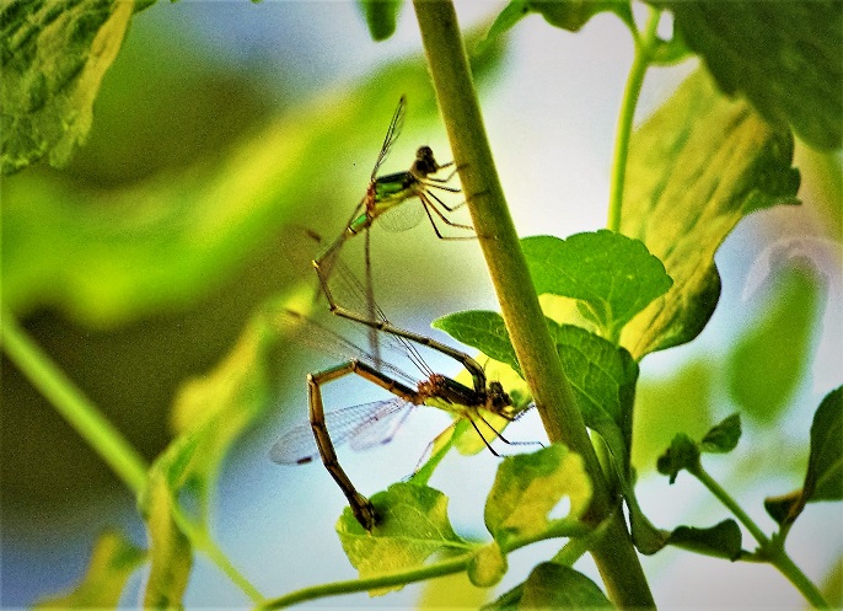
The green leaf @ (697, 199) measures 0.020 metres across.
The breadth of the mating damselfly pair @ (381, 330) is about 0.034 metres.
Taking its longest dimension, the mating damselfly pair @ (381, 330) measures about 0.061 metres.
